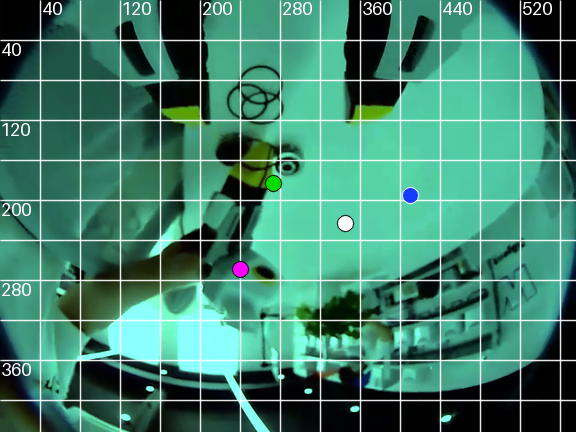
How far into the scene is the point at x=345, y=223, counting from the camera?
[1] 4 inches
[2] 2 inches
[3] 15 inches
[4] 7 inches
[3] 15 inches
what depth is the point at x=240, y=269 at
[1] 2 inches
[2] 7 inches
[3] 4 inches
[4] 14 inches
[2] 7 inches
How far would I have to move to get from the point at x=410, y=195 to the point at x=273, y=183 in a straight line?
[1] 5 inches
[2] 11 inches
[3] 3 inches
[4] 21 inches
[2] 11 inches
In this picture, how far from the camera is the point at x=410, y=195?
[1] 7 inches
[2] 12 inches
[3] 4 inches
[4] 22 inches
[2] 12 inches
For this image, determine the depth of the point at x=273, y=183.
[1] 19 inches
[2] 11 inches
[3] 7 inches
[2] 11 inches
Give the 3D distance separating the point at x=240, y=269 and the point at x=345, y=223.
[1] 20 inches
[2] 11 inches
[2] 11 inches
